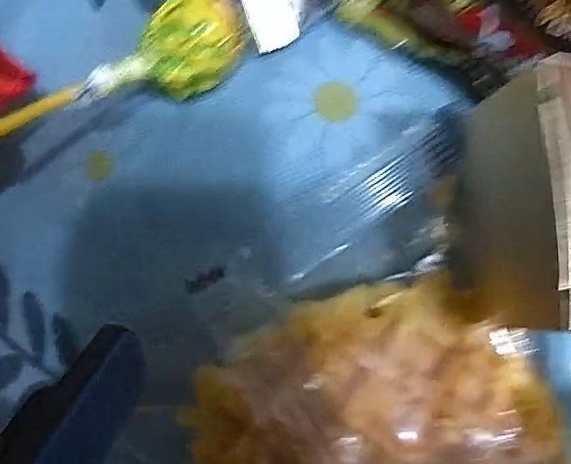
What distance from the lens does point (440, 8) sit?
114mm

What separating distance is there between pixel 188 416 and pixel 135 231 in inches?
2.04

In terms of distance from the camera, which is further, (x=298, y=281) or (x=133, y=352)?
(x=298, y=281)

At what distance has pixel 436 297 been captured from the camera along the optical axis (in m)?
0.107

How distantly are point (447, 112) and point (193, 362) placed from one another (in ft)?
0.296

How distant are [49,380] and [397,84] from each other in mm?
125

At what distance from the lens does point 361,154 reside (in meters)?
0.133

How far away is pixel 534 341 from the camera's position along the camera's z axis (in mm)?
120

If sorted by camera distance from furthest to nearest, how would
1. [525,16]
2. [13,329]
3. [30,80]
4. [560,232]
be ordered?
[13,329], [30,80], [525,16], [560,232]

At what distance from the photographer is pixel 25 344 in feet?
0.461

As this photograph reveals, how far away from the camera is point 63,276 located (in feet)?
0.463

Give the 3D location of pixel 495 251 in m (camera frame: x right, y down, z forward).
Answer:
(0.039, 0.004, 0.095)

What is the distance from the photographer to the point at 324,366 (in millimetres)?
104

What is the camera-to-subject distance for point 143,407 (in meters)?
0.134

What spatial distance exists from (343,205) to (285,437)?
5.8cm

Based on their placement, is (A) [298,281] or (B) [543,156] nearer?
(B) [543,156]

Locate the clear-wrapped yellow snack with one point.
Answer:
[371,461]

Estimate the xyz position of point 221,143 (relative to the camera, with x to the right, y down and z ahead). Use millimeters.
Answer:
(-17, -23, 139)
